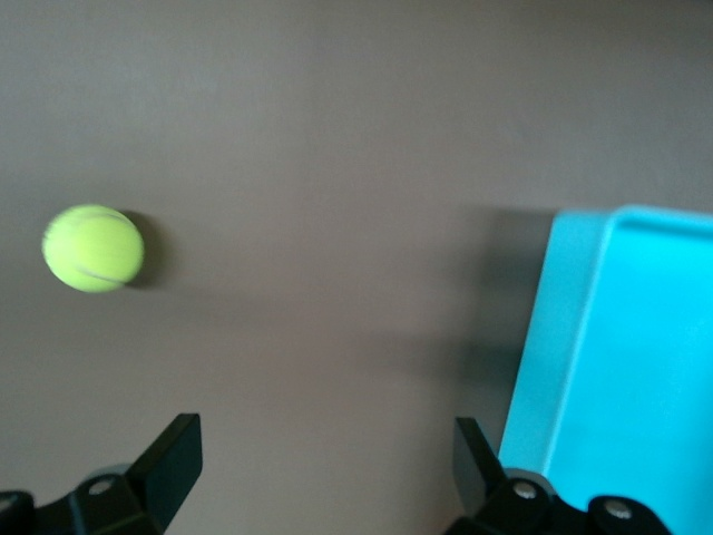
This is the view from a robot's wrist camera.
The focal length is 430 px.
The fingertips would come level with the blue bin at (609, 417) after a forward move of 23.2 centimetres.
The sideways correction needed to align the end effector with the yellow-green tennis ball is 18.8 centimetres to the left.
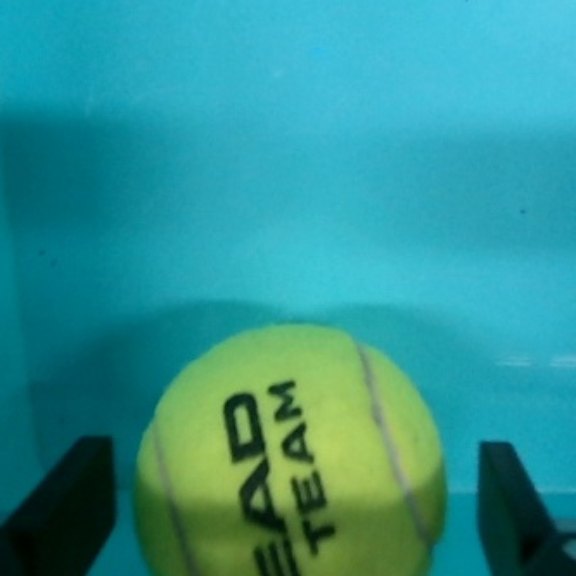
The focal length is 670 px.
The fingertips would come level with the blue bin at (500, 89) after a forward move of 0.9 centimetres.
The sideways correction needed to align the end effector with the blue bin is 4.9 centimetres to the right.
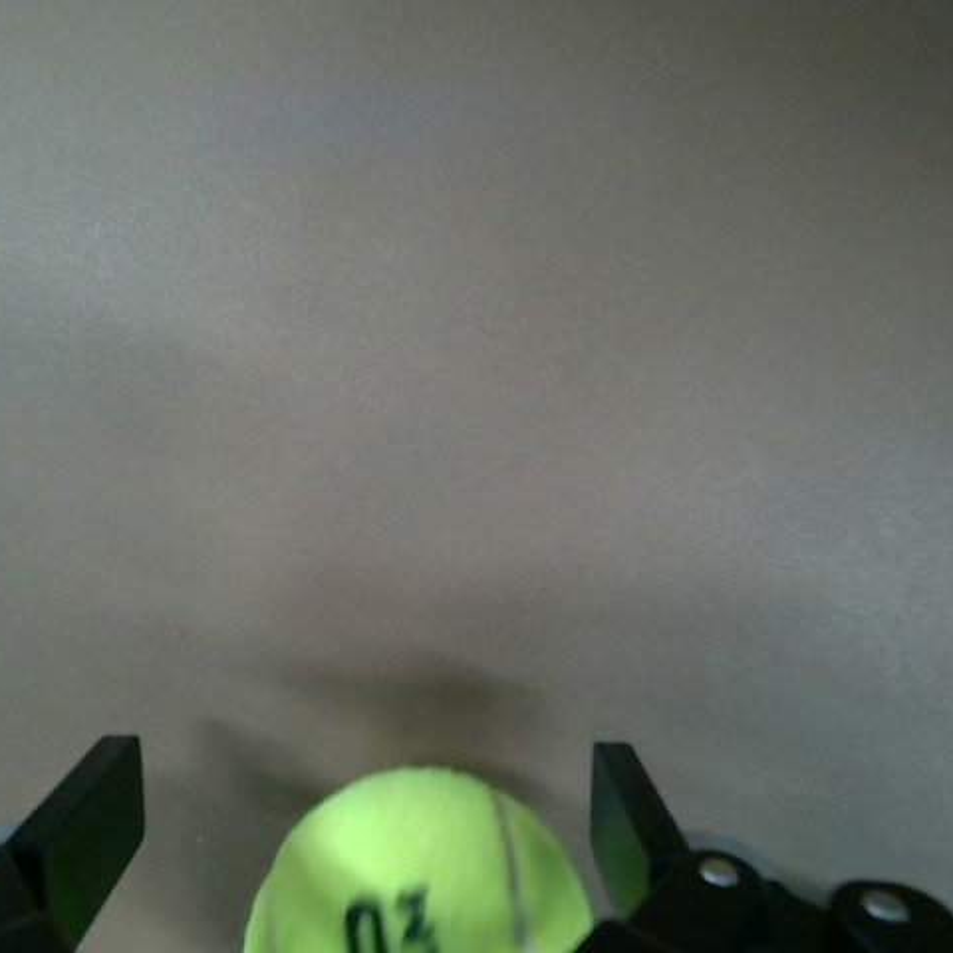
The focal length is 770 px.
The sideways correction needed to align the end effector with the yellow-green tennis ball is 1.0 centimetres to the right.
